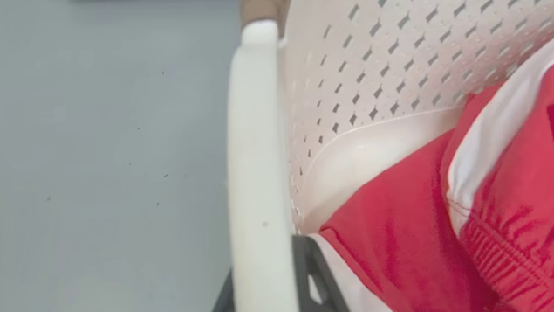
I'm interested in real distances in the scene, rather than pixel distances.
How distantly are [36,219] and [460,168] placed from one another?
8.71 inches

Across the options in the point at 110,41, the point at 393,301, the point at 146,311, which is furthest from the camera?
the point at 110,41

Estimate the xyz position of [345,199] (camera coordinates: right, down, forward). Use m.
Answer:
(0.035, 0.023, 0.218)

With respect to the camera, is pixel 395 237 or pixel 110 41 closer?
pixel 395 237

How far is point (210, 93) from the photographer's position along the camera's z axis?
261 millimetres

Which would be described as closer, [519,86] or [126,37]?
[519,86]

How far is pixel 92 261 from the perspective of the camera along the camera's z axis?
227 mm

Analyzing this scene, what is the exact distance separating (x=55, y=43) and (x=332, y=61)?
7.34 inches

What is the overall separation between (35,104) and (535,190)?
262 millimetres

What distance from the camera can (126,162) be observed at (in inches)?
9.66

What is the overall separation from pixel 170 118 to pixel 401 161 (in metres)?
0.14

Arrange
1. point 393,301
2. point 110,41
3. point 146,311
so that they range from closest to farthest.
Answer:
1. point 393,301
2. point 146,311
3. point 110,41

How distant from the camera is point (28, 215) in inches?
9.25

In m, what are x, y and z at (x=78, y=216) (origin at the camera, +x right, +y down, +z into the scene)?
(-0.109, 0.033, 0.235)

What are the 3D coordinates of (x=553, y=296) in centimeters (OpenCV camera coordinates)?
(10.2, 5.1, 14.9)

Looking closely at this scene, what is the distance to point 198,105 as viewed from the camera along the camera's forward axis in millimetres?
258

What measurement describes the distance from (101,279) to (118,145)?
0.07 metres

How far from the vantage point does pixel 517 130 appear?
168mm

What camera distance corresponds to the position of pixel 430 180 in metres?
0.20

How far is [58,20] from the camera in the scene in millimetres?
272

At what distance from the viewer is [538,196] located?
155 millimetres

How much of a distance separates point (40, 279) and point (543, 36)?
10.94 inches
